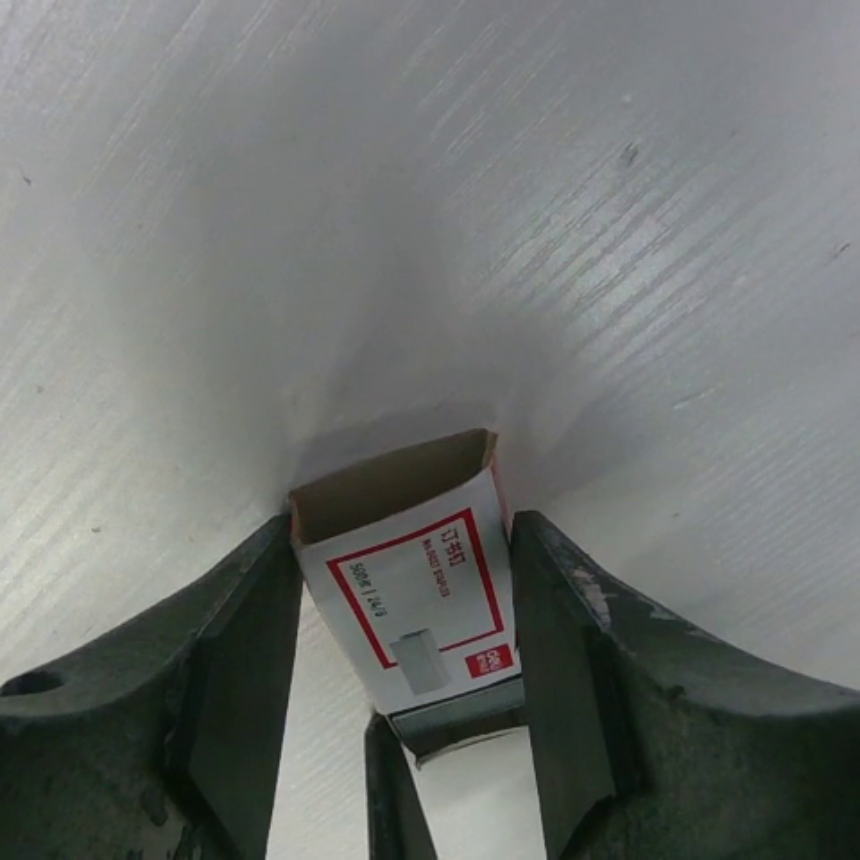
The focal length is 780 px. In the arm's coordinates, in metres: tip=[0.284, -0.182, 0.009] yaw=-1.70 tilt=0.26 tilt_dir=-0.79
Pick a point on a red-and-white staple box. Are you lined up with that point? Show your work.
Red-and-white staple box: at (411, 574)
Going straight down, the gripper lands at: (403, 529)
Error right in the picture ≈ 0.000 m
Error up in the picture ≈ -0.003 m
Picture right, in the arm's axes = (cos(yaw), sin(yaw)) = (cos(-1.70), sin(-1.70)) = (-0.129, -0.992)
Picture up, in the arm's axes = (-sin(yaw), cos(yaw)) = (0.992, -0.129)
Move = error right × picture right + error up × picture up = 0.000 × (-0.129, -0.992) + (-0.003) × (0.992, -0.129) = (-0.003, 0.000) m
Goal = tip + move = (0.284, -0.182) + (-0.003, 0.000) = (0.281, -0.182) m
Length of the move = √((-0.003)² + 0.000²) = 0.003 m
Lined up (within 0.02 m)? 0.003 < 0.02, so yes
